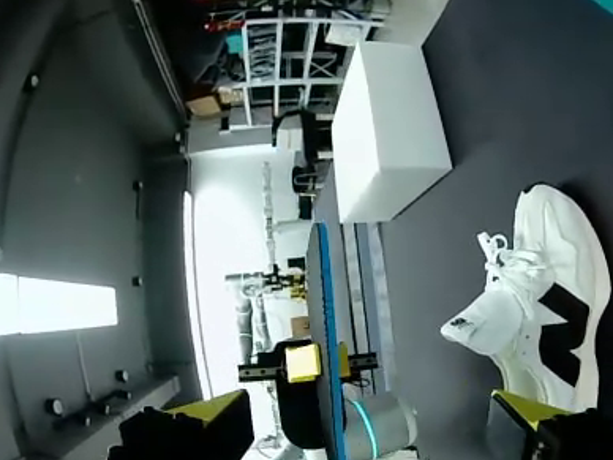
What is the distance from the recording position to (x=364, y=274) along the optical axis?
1274 millimetres

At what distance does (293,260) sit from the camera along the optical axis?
13.885 feet

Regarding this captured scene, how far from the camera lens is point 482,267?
1.552ft

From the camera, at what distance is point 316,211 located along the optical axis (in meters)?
2.65

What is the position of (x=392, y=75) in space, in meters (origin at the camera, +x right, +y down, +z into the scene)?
(0.152, -0.306, 0.582)

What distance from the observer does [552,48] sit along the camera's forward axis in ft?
0.90

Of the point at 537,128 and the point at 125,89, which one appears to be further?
the point at 125,89

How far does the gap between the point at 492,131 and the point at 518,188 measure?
0.342 ft

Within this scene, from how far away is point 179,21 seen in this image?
3077 millimetres

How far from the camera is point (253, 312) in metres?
1.78

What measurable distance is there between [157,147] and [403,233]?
529.5 centimetres

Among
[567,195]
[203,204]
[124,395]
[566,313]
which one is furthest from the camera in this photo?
[203,204]

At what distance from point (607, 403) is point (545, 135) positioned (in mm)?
323

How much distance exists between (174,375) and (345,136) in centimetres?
493.2

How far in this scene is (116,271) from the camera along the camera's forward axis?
13.182 ft

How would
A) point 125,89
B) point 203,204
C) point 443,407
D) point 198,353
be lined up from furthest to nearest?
point 203,204 → point 198,353 → point 125,89 → point 443,407

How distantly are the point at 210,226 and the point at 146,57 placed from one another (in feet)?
8.74

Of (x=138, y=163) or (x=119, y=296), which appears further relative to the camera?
(x=138, y=163)

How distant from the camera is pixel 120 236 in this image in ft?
13.91

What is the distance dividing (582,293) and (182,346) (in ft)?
17.17

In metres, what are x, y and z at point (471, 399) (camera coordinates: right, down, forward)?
(0.296, 0.309, 0.496)

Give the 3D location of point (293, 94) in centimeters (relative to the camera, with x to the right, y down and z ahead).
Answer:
(-27.6, -210.9, 487.4)

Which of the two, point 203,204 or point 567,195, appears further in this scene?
point 203,204
